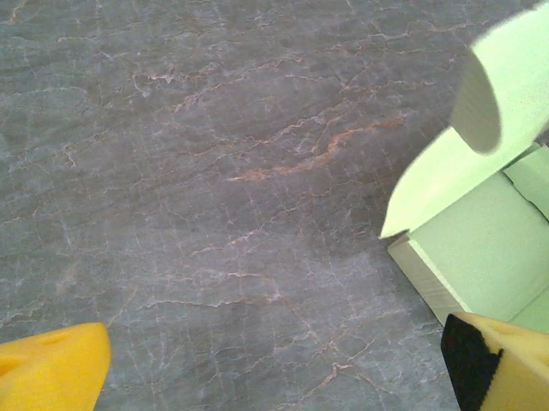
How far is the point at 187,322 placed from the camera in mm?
247

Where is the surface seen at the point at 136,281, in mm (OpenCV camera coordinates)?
(-101, 57, 253)

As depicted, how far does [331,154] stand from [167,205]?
0.147 metres

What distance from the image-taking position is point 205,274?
25.9 cm

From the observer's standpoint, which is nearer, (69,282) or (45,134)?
(69,282)

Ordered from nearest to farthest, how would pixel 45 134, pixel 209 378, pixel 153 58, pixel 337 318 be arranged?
pixel 209 378, pixel 337 318, pixel 45 134, pixel 153 58

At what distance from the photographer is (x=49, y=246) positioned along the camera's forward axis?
256 mm

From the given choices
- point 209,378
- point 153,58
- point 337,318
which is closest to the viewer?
point 209,378

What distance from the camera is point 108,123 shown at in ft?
0.955

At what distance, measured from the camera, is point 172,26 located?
0.329m

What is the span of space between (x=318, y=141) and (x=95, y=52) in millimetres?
224

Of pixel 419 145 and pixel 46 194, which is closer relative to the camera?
pixel 46 194

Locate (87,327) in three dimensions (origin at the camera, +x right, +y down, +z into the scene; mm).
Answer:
(-47, 31, 86)

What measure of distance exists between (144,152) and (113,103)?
5.8 centimetres

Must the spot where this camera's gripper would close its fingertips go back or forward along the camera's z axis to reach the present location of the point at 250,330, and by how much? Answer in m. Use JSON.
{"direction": "forward", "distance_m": 0.156}

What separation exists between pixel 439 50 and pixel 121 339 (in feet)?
1.307

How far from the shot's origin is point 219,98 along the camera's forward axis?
30.8 centimetres

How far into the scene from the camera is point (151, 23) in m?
0.328

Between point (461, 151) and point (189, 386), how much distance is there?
231 millimetres

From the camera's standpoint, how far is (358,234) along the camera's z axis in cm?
27.9

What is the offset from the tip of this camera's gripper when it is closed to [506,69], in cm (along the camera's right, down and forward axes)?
(9.4, -9.0, 4.1)

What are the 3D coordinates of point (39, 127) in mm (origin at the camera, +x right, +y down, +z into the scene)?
(-197, -68, 285)

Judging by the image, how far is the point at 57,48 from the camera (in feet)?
1.019

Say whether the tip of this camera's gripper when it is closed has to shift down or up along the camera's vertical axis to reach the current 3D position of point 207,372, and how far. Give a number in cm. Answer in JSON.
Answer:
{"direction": "down", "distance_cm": 8.4}

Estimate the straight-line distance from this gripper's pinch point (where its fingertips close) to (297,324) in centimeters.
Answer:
17.0

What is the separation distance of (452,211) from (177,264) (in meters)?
0.235

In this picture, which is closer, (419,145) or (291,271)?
(291,271)
